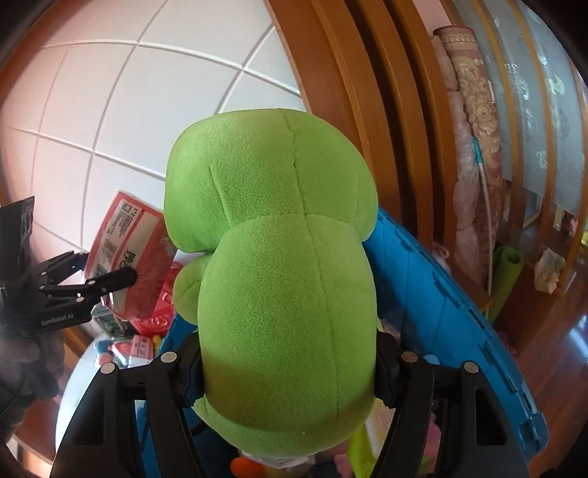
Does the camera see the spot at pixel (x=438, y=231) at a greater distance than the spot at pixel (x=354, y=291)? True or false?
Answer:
true
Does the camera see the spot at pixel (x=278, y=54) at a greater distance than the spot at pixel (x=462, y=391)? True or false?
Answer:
true
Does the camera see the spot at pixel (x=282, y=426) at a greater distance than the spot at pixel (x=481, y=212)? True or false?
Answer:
false
